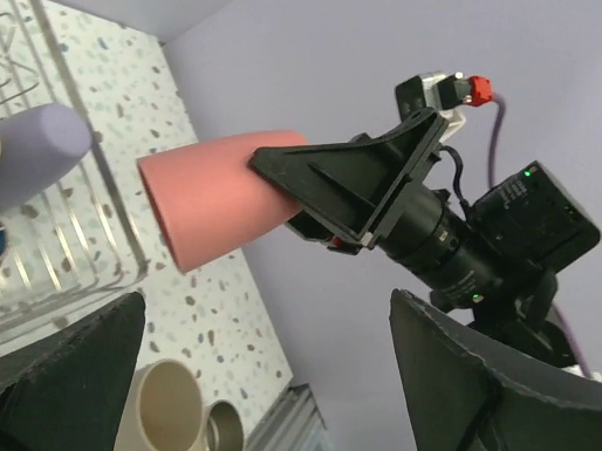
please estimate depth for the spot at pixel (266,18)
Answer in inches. 32.7 inches.
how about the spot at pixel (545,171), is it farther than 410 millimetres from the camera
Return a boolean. False
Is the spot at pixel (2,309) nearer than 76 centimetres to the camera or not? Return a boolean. True
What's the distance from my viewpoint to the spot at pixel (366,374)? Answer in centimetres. 86.4 centimetres.
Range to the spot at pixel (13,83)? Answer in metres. 0.533 metres.
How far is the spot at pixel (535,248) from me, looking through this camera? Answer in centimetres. 31.9 centimetres.
